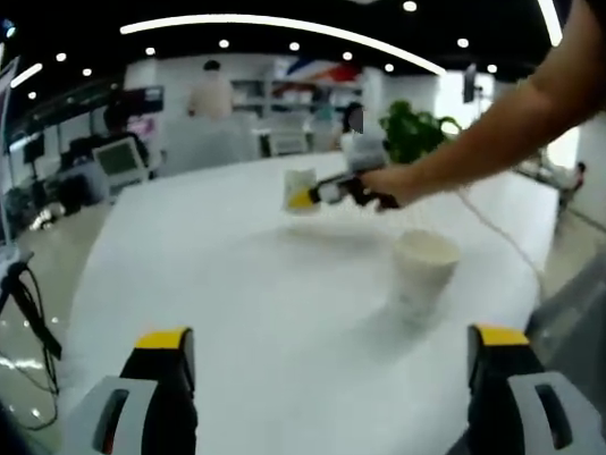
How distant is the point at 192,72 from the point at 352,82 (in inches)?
157.66

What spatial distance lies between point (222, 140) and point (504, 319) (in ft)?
4.02

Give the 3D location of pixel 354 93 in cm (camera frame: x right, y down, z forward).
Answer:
(125.7, -343.0, 540.1)

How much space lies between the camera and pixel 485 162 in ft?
0.84

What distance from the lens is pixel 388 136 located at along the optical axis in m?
0.81

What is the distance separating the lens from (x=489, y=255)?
0.39 m

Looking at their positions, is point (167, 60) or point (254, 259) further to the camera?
point (167, 60)

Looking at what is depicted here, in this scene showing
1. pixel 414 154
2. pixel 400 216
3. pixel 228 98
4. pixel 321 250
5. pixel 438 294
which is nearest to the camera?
pixel 438 294

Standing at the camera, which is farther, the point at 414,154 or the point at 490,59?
the point at 490,59

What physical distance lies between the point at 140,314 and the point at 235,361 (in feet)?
0.56

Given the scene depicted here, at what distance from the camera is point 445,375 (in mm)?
193

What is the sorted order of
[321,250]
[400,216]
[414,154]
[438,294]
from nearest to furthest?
[438,294], [321,250], [400,216], [414,154]

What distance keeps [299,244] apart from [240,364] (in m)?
0.26

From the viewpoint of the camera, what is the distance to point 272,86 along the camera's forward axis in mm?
4780

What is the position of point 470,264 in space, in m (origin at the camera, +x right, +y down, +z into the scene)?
(0.310, 0.071, 0.368)

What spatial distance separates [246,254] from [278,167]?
0.68 meters

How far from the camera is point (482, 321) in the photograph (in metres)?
0.25

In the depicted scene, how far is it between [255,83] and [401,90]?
379.6 centimetres

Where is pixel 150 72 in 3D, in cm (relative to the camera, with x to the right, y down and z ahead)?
(-323.3, -313.8, 344.2)

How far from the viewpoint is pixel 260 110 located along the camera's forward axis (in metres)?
4.87

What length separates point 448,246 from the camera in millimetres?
226

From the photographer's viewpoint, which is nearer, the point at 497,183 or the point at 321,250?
the point at 321,250

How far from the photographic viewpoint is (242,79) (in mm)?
4425
